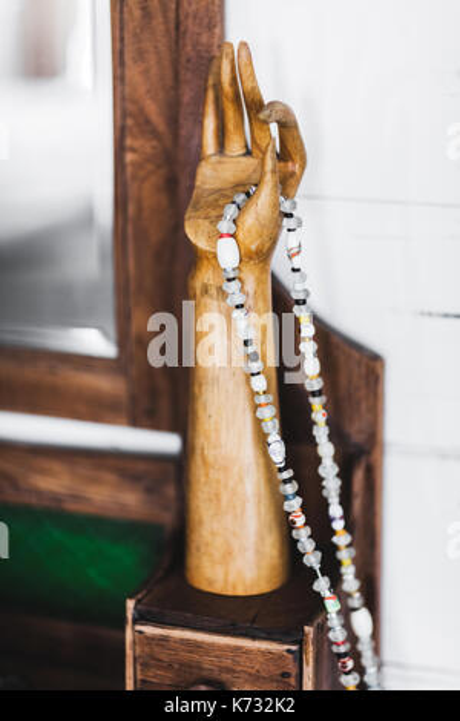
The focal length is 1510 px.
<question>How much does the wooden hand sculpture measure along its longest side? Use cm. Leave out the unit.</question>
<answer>36.2</answer>
